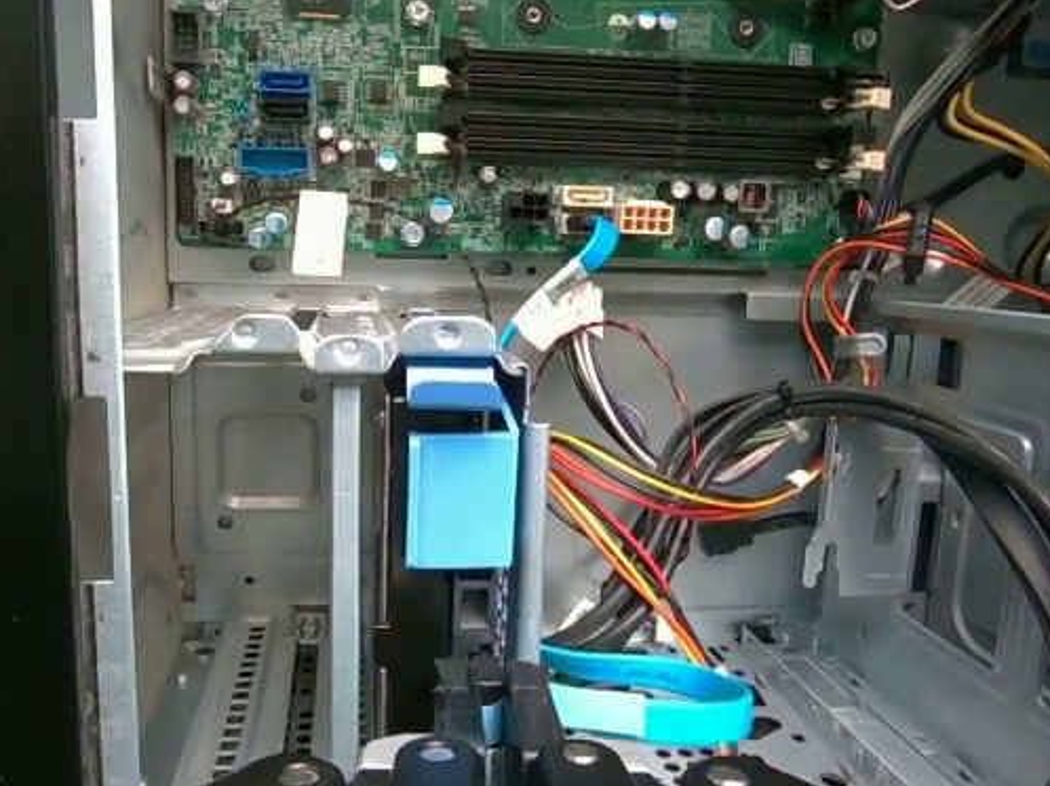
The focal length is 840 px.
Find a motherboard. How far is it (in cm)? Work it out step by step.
Position in the image: (483, 57)
Edges: (167, 63), (873, 63)
Size in pixels = 873 - 167 = 706 px
Actual size: about 24.1 cm
Depth = focal length * actual size / size in pixels = 840 * 24.1 / 706 = 28.7 cm
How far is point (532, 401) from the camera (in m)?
0.31
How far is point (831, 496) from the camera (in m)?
0.27
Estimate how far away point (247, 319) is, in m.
0.15
